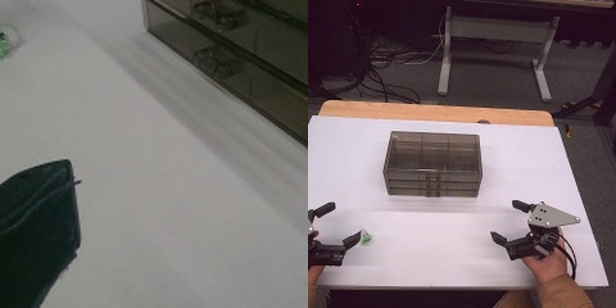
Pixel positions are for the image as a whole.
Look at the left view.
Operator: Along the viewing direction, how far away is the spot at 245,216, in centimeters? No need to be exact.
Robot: 18 cm.
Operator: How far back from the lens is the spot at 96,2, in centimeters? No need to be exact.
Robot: 43 cm.
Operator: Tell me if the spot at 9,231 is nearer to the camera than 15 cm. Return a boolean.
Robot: True
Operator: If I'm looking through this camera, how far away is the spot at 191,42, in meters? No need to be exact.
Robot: 0.29 m.
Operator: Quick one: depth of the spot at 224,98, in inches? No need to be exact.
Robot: 10 in.
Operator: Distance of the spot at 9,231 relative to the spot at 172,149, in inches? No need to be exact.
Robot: 6 in.
